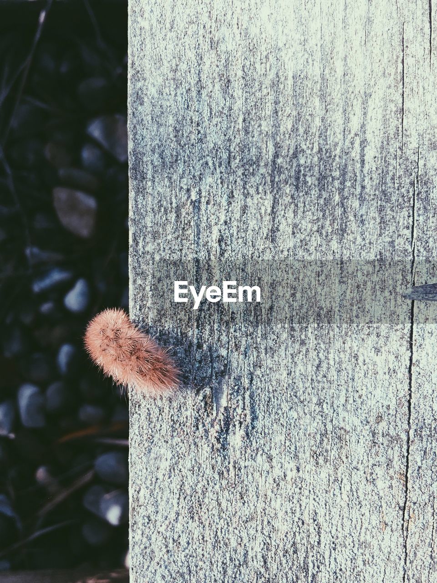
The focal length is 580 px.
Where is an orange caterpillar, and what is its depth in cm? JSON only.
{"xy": [129, 354], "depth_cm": 18.6}
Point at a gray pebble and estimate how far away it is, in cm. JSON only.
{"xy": [76, 211], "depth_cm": 24.5}
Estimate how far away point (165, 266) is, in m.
0.193
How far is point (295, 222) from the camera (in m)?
0.192
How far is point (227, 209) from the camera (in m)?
0.193
